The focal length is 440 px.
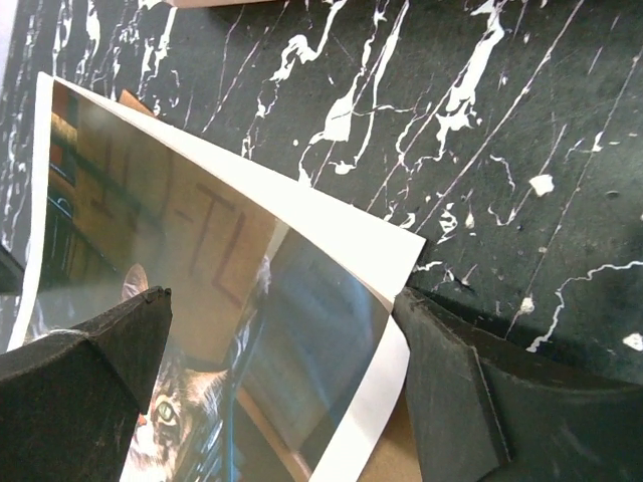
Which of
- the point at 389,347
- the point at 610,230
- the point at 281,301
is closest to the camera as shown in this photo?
the point at 610,230

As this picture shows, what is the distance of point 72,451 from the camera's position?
0.270 ft

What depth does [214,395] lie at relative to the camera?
206mm

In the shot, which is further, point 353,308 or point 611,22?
point 353,308

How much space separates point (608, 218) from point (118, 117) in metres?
0.273

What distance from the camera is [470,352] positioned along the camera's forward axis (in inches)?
3.44

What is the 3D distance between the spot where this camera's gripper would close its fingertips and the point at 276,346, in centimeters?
4.5

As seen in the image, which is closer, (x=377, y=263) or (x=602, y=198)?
(x=602, y=198)

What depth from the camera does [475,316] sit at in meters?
0.140

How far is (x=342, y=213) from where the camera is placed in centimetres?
17.2

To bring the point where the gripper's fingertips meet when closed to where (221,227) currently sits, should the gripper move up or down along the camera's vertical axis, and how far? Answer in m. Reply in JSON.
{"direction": "up", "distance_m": 0.026}

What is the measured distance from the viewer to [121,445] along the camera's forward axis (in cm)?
10.6

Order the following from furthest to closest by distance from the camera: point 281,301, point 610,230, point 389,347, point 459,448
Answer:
point 281,301 → point 389,347 → point 610,230 → point 459,448

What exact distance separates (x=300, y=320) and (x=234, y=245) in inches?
2.04

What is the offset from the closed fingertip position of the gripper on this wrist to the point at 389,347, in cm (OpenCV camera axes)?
(3.9, 1.9, 0.6)

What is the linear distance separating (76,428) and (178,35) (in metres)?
0.228

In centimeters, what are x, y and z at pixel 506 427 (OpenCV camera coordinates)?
(3.0, 3.0, 7.0)

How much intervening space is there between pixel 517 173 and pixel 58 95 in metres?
0.348

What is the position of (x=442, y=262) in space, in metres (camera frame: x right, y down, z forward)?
(0.040, 0.007, 0.148)

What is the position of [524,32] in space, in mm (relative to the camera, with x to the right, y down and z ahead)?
(63, -65, 137)

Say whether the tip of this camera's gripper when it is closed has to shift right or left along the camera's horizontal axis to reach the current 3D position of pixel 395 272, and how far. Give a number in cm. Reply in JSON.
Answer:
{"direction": "right", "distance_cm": 4.1}

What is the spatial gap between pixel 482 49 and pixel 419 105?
0.085 feet

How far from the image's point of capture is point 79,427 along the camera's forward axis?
0.084m

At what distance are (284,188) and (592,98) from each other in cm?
11.4

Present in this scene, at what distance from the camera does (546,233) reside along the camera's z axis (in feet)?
0.427

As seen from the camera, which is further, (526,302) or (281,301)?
(281,301)

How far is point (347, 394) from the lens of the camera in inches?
6.44
